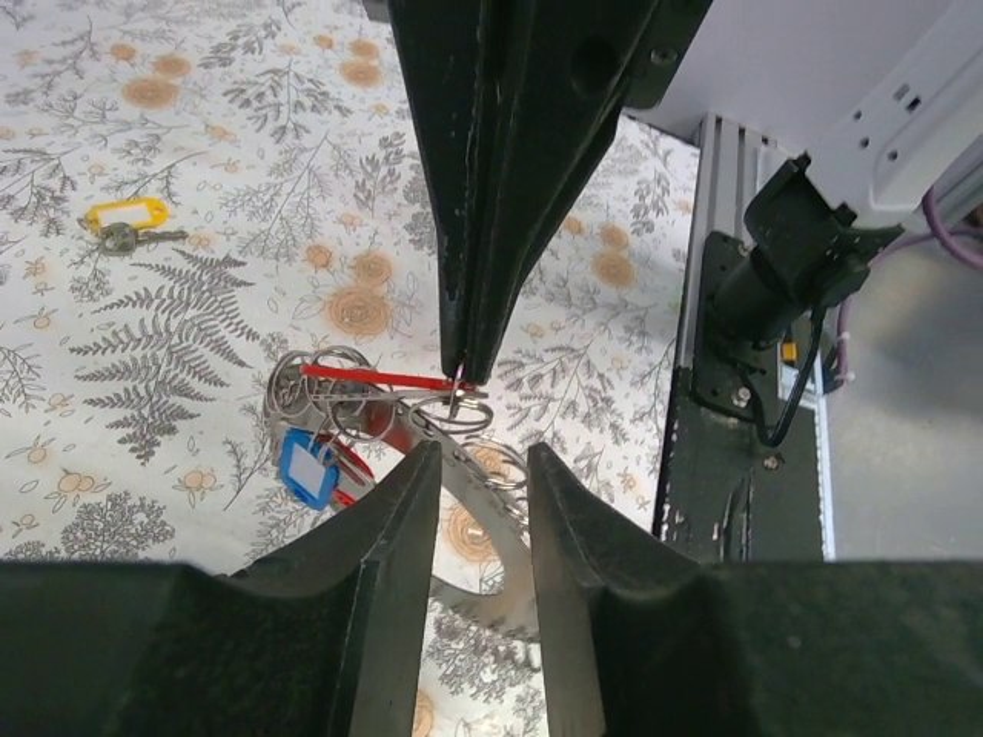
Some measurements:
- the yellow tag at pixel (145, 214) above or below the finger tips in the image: above
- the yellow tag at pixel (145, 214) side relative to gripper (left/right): left
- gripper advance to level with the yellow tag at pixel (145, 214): 268 mm
